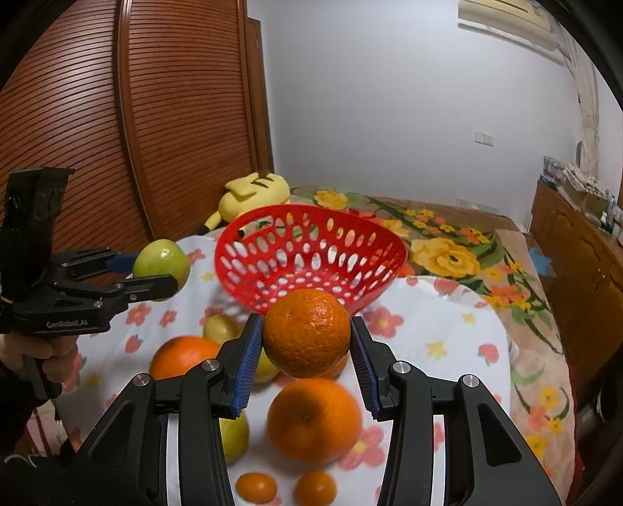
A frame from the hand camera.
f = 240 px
Give me the depth of the point at column 438, row 222. Report lengths in mm. Tell me briefly.
Answer:
Roughly 1091 millimeters.
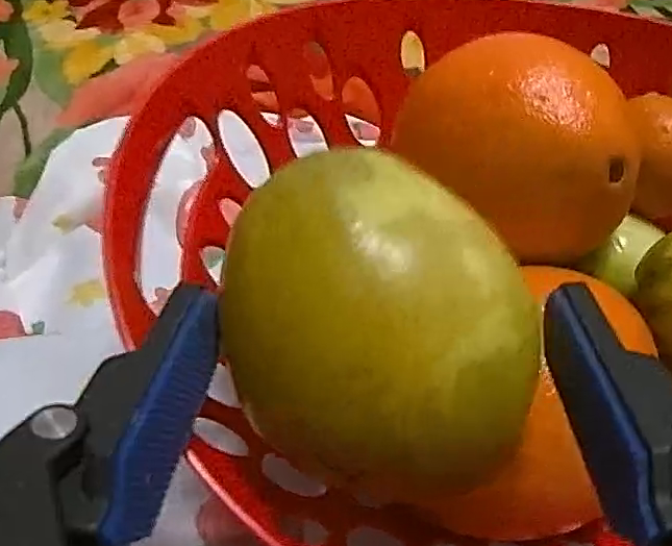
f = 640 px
Give me the depth of the point at column 624, row 146. Report lengths in mm. Tell me briefly.
Answer:
Roughly 165 millimeters.
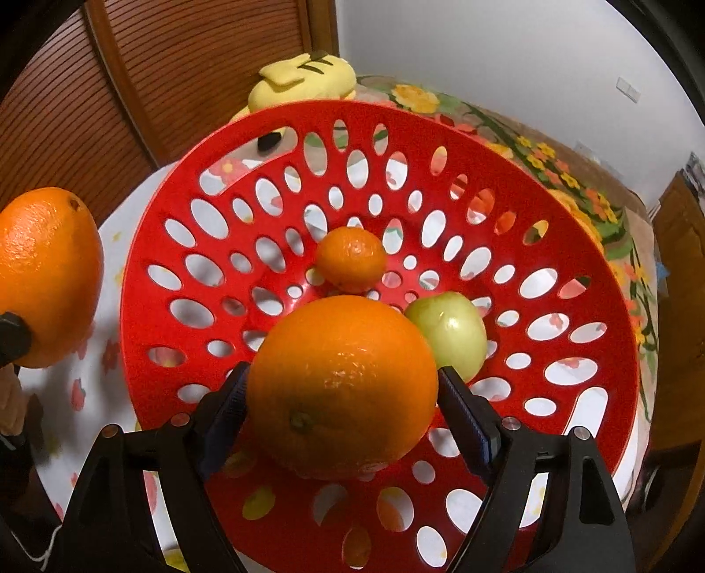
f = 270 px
Give me the depth of the point at column 453, row 358. Report lengths in mm. Tell me briefly.
Answer:
Roughly 126 millimeters.
